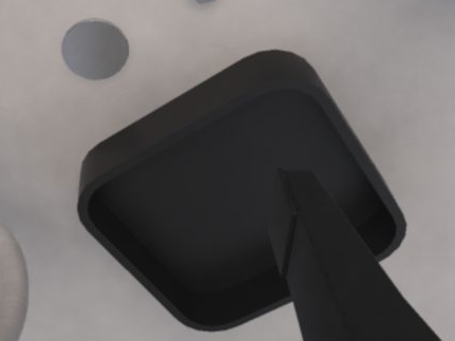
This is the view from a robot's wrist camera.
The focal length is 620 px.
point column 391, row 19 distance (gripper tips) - 13.0 centimetres
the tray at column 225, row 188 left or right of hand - right
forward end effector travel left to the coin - 9.0 centimetres
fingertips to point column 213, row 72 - 9.9 centimetres
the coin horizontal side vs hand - left
